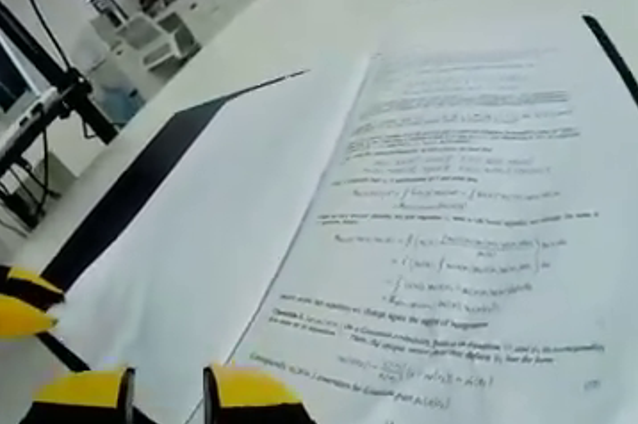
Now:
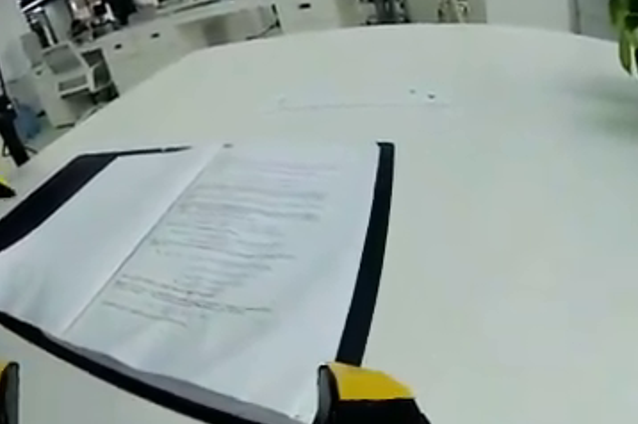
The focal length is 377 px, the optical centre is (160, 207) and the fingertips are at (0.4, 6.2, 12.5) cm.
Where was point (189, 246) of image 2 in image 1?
[396, 219]
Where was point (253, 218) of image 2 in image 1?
[483, 146]
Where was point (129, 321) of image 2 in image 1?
[324, 397]
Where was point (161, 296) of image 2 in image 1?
[372, 337]
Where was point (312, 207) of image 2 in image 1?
[561, 115]
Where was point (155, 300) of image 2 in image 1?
[363, 347]
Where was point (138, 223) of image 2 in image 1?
[289, 186]
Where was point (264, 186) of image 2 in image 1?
[471, 92]
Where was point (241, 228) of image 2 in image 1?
[473, 169]
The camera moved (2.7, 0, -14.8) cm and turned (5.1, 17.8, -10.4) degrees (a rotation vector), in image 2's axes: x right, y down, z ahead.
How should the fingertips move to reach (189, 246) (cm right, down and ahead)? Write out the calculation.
In image 1: (396, 219)
Lens distortion: too large to triangulate
Depth by eye ~ 30.6 cm
Right of the camera = (x - centre x) * depth / focal length = (189 - 160) * 30.6 / 377 = 2.4 cm
Down from the camera = (y - centre y) * depth / focal length = (246 - 207) * 30.6 / 377 = 3.2 cm
Offset = (right, down, depth) - fingertips = (2.4, 3.2, 30.6) - (0.4, 6.2, 12.5) = (2.0, -3.0, 18.1) cm
Is that point where the fingertips would close? no
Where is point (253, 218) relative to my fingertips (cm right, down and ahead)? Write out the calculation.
In image 1: (483, 146)
Lens distortion: too large to triangulate
Depth by eye ~ 31.0 cm
Right of the camera ~ 7.8 cm
Down from the camera ~ 0.9 cm
Offset = (right, down, depth) - fingertips = (7.8, 0.9, 31.0) - (0.4, 6.2, 12.5) = (7.4, -5.3, 18.5) cm
Is that point where the fingertips would close? no
